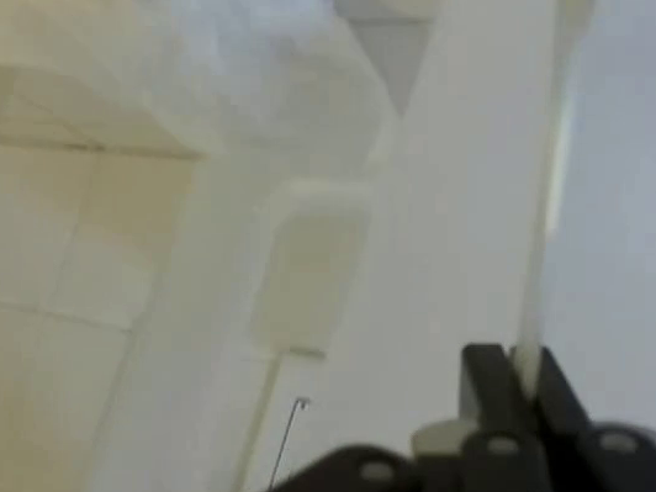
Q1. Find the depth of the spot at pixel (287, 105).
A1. Approximately 0.364 metres.

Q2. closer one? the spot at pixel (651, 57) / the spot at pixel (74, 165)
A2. The spot at pixel (651, 57).

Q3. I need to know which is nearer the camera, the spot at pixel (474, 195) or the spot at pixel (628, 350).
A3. The spot at pixel (628, 350).

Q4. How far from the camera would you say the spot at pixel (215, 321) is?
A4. Approximately 0.261 metres.

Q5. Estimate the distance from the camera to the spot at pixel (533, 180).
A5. Approximately 0.203 metres.

